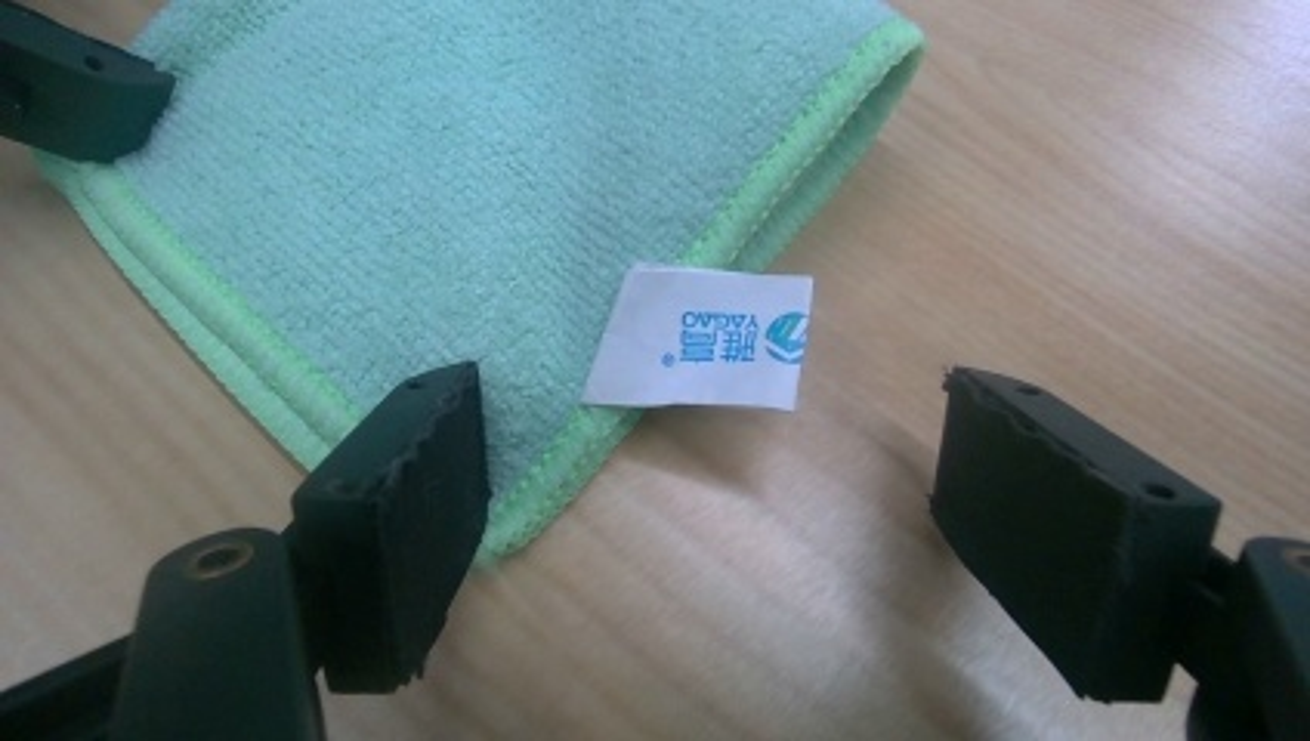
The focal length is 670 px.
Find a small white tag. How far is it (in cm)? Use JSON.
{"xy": [702, 344], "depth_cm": 9.2}
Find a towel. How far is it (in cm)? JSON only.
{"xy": [415, 168], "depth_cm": 11.1}
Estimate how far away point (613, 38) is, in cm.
11.1
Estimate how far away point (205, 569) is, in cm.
6.2
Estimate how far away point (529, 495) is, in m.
0.100
